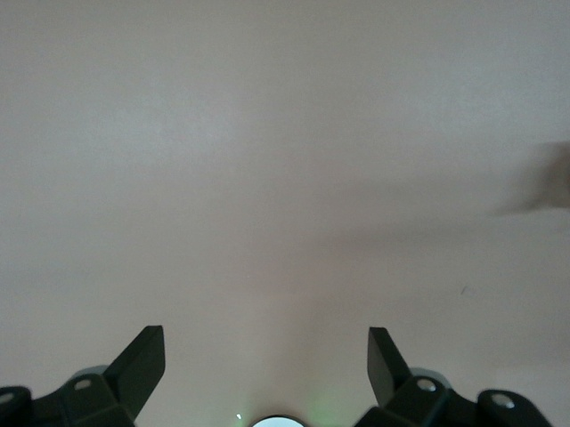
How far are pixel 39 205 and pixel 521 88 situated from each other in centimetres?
88.2

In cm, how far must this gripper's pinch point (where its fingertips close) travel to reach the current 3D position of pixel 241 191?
47.7

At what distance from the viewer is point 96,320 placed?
668mm

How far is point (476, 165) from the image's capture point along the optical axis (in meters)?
0.62

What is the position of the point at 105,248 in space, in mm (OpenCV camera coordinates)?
(-341, 59, 641)

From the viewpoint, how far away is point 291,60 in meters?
0.58

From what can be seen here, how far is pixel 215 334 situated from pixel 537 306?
2.071ft

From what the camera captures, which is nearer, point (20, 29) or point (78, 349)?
point (20, 29)

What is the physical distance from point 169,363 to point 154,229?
27.4cm

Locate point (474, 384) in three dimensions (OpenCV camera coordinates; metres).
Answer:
(0.380, 0.341, 0.697)

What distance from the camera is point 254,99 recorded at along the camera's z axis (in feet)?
1.95

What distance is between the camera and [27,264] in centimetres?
64.6

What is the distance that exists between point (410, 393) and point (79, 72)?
2.263ft

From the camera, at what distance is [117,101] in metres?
0.59

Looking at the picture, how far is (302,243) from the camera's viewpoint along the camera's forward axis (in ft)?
2.10

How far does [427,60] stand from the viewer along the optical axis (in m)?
0.58

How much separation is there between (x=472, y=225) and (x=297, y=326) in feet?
1.25

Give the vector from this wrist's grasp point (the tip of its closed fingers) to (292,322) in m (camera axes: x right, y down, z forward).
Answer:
(0.020, 0.142, 0.505)

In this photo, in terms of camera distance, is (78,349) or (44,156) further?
(78,349)

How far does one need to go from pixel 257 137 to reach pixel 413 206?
308mm

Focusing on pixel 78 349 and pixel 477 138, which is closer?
pixel 477 138

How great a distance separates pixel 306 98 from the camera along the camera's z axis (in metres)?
0.59

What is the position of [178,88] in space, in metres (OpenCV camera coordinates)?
(-0.187, -0.221, 0.589)

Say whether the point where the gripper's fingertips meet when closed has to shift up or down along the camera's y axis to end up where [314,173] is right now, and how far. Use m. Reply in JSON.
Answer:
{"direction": "up", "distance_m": 0.140}

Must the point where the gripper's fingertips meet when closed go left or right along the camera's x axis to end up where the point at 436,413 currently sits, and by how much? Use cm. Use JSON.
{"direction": "right", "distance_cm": 5.1}
